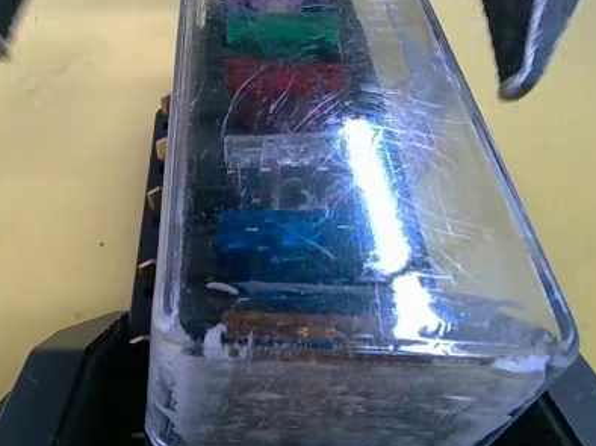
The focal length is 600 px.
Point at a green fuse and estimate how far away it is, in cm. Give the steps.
Position in the image: (286, 37)
Endpoints: (227, 36), (338, 36)
Span in pixels = 338 - 227 = 111 px
True span ~ 1.8 cm
Distance = focal length * true span / span in pixels = 600 * 1.8 / 111 = 9.7 cm
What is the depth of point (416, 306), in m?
0.062
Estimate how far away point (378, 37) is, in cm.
9.8
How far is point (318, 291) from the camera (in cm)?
6.2
